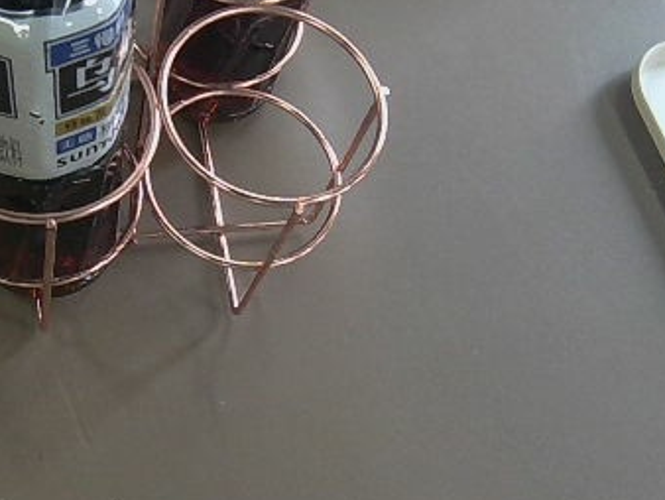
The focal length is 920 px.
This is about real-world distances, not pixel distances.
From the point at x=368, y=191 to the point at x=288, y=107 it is 0.083 m.
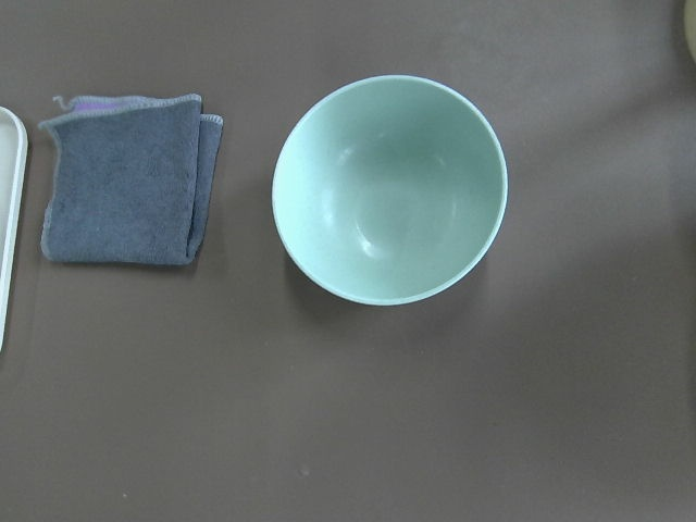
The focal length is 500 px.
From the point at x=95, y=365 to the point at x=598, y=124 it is 0.386 m.
